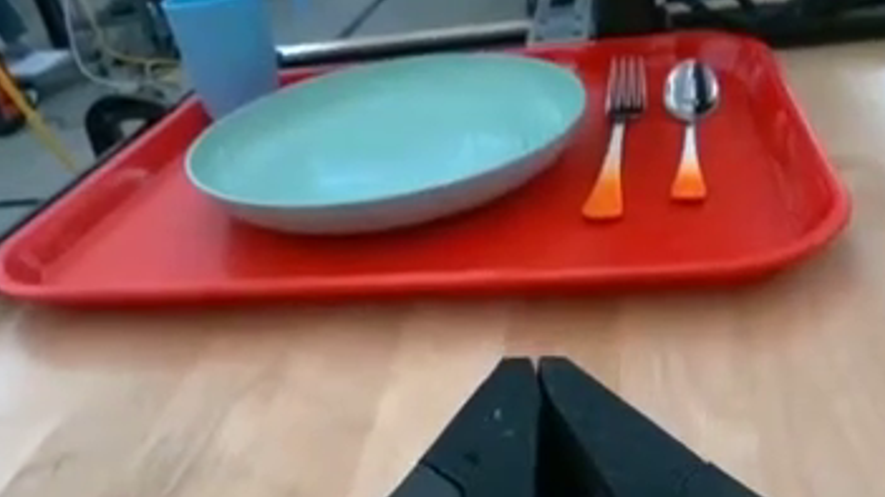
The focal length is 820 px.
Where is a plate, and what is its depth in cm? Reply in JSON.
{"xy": [384, 145], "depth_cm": 55.2}
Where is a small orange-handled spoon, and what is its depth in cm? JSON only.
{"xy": [692, 79], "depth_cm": 54.4}
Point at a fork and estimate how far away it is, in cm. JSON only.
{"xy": [626, 81], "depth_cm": 56.5}
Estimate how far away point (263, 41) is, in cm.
63.6
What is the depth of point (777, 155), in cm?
45.0
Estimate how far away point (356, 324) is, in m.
0.381
